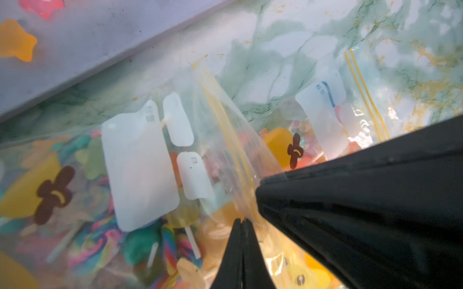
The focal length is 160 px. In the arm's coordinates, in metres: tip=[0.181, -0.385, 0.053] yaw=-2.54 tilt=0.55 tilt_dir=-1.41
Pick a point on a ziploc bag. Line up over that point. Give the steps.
Ziploc bag: pixel (340, 115)
Where the gripper would land: (237, 223)
Gap right in the image ≈ 0.091 m
Gap up in the image ≈ 0.067 m
Image right, in the arm's axes = (cos(yaw), sin(yaw)) = (cos(-2.54), sin(-2.54)) = (-0.824, -0.566)
Image up, in the arm's axes = (-sin(yaw), cos(yaw)) = (0.566, -0.824)
Move = gap right × image right + gap up × image up = 0.091 × (-0.824, -0.566) + 0.067 × (0.566, -0.824) = (-0.037, -0.107) m
Target = tip + move = (0.181, -0.385) + (-0.037, -0.107) = (0.144, -0.492) m
Length of the move = √((-0.037)² + (-0.107)²) = 0.113 m
Lined up already (within 0.02 m)? 0.113 ≥ 0.02, so no
